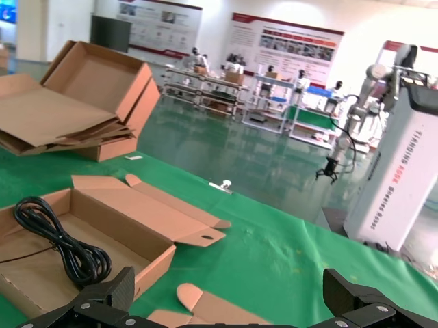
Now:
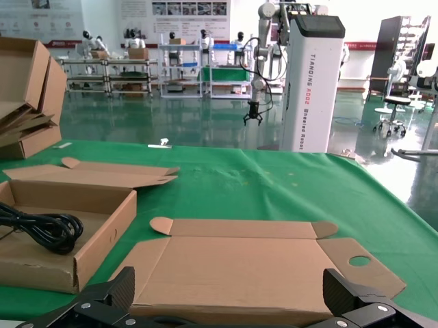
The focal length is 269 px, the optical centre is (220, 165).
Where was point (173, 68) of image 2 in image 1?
[261, 99]
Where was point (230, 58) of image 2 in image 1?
[321, 103]
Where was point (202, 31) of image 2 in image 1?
[301, 71]
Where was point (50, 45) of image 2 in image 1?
[163, 53]
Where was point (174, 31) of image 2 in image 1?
[274, 65]
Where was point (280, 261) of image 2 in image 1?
out of view
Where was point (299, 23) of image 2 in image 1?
[411, 94]
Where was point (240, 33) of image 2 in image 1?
[339, 82]
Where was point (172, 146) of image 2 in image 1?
[232, 191]
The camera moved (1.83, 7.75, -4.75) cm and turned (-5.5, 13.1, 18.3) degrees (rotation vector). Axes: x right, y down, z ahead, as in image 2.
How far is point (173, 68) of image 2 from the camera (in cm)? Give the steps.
Same point in image 1: (261, 99)
Lens distortion: small
Corrected for the turn = (261, 99) rotated by (5.5, -13.1, -18.3) degrees = (173, 71)
Parallax in y = 71 - 68 = 3 px, too small to triangulate
Estimated depth: about 565.1 cm
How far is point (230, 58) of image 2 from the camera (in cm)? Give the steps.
Same point in image 1: (321, 103)
Lens distortion: small
Corrected for the turn = (321, 103) rotated by (5.5, -13.1, -18.3) degrees = (231, 60)
Parallax in y = 60 - 58 = 2 px, too small to triangulate
Estimated depth: about 549.1 cm
